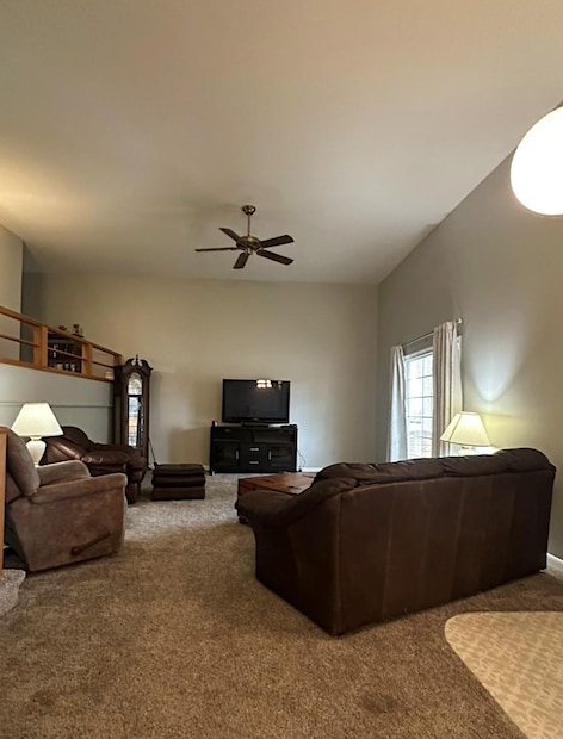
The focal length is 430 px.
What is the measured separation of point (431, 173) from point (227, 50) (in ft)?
7.10

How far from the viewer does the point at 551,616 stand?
221 cm

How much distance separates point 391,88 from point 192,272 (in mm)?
4451

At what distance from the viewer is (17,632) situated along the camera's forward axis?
1.91 metres

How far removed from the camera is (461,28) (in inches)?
102

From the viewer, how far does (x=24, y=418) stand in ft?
11.7

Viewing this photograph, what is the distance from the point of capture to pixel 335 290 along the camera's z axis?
7.46 metres

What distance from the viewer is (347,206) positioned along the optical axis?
15.6ft

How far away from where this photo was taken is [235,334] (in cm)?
721

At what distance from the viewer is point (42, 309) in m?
6.90

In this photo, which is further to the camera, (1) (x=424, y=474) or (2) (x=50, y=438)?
(2) (x=50, y=438)

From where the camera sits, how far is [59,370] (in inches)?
202

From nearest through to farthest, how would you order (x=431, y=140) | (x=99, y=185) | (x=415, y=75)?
1. (x=415, y=75)
2. (x=431, y=140)
3. (x=99, y=185)

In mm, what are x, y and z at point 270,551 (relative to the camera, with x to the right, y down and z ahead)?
(-70, 1077, 2430)

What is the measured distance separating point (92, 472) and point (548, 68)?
15.8ft

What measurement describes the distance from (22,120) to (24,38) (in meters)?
0.85

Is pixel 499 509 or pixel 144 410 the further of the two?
pixel 144 410

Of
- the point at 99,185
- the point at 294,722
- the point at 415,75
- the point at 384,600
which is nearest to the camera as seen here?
the point at 294,722

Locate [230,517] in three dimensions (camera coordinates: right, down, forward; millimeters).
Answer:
(-508, 1484, 4108)

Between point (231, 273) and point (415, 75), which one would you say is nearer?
point (415, 75)

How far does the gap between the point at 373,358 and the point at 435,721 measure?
6241 mm

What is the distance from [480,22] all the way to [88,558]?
4010 millimetres

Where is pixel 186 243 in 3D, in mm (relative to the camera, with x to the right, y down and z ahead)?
(-1262, -1626, 5754)
